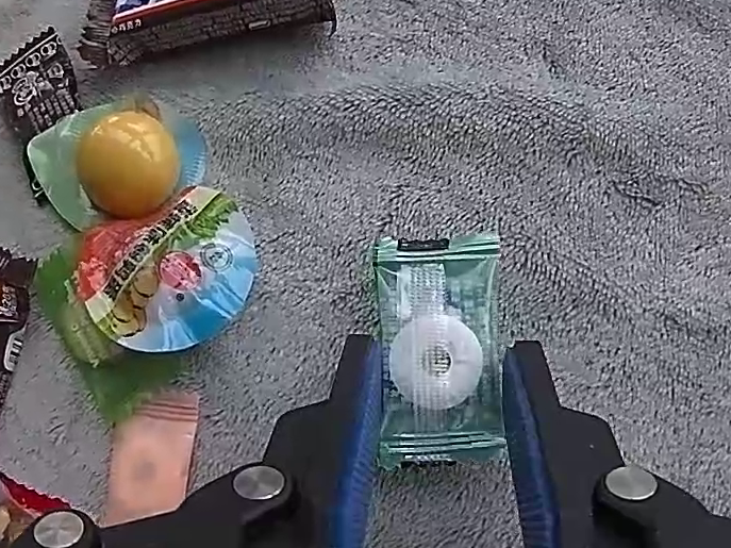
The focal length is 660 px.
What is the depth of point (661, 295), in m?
0.141
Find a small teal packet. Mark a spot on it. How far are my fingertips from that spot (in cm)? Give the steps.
Where the fingertips would meet: at (439, 373), depth ≈ 12.9 cm
Small teal packet: at (433, 291), depth ≈ 13.4 cm
Ahead = object depth - fingertip depth = 13.4 - 12.9 = 0.5 cm
Right of the fingertips ≈ -0.1 cm
Down from the fingertips ≈ -1.6 cm
Straight-line distance = sqrt(ahead^2 + right^2 + down^2) = sqrt(0.5^2 + (-0.1)^2 + (-1.6)^2) = 1.7 cm
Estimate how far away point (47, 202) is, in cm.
16.0
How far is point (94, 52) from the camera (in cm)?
16.8
